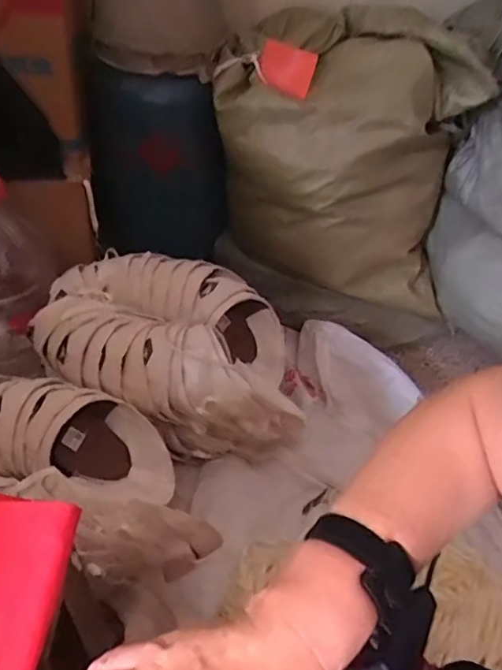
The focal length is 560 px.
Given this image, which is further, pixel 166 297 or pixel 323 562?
pixel 166 297

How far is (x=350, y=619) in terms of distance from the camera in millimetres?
307

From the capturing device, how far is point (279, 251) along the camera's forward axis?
1198 millimetres

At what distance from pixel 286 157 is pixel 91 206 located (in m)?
0.40

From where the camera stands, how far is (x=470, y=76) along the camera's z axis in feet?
3.34

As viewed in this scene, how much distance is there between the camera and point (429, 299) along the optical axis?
4.249 feet

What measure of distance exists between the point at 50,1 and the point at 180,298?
51.6cm

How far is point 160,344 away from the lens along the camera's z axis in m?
0.84

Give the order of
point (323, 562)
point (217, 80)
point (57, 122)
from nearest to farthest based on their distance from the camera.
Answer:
point (323, 562), point (217, 80), point (57, 122)

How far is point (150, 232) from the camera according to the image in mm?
1383

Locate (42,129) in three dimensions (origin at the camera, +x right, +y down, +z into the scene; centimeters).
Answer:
(-37.9, -37.3, 101.0)

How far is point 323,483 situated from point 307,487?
0.096 ft

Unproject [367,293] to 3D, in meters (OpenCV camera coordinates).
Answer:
(0.265, -0.094, 1.265)

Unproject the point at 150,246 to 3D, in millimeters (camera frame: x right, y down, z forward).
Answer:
(-253, -224, 1405)

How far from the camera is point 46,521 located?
40.9 centimetres

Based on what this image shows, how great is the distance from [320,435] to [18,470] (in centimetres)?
53.4

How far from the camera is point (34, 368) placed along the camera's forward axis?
3.478 feet

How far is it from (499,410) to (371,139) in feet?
2.65

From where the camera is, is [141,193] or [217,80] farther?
[141,193]

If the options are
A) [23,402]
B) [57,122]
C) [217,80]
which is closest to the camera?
[23,402]

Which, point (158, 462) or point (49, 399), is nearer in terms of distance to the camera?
point (49, 399)

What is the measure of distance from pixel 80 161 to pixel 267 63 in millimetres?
424

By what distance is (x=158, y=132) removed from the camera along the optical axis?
3.846ft
